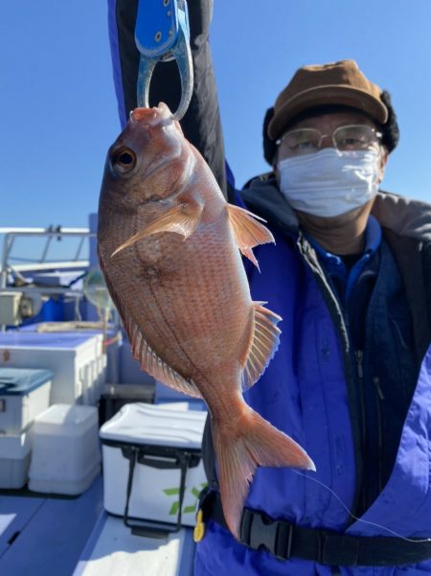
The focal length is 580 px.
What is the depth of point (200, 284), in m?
0.645
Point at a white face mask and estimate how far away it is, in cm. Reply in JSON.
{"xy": [329, 180], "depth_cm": 92.1}
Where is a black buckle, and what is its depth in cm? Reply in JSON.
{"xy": [266, 534], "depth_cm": 77.6}
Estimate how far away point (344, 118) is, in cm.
92.0
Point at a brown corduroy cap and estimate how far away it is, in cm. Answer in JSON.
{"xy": [327, 93], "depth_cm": 88.8}
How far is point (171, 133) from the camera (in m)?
0.655
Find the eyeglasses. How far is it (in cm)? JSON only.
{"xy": [338, 140], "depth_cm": 92.9}
